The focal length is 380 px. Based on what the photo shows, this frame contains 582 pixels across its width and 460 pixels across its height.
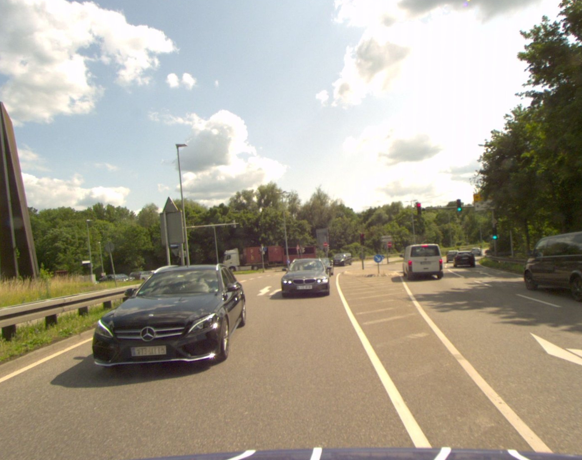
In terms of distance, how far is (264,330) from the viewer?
8.61 meters

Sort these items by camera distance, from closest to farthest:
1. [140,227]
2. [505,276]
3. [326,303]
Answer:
[326,303]
[505,276]
[140,227]

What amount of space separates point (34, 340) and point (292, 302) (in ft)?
25.4

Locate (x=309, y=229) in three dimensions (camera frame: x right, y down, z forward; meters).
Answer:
(4.31, 0.13, 80.04)

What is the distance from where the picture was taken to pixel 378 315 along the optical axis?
982cm

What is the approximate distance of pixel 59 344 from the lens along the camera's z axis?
24.9ft

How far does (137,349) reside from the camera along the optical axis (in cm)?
505

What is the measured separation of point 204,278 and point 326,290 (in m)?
8.49

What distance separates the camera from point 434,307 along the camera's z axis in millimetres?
10852

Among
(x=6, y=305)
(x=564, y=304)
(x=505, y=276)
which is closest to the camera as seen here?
(x=564, y=304)

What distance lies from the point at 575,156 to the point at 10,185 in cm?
3120

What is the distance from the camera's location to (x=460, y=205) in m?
34.4

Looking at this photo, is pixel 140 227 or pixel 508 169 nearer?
pixel 508 169

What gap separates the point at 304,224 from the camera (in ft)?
256

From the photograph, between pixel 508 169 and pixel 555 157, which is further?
pixel 508 169

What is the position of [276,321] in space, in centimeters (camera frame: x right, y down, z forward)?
(-32, 236, 960)

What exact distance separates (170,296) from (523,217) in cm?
3573

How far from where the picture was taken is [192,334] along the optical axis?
5.33 m

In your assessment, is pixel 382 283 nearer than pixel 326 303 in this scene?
No

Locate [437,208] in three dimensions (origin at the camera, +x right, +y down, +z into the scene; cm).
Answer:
(1409, -198, 3556)

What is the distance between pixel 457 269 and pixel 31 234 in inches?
1255

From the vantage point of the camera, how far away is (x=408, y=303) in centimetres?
1185

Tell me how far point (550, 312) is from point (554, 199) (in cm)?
2063
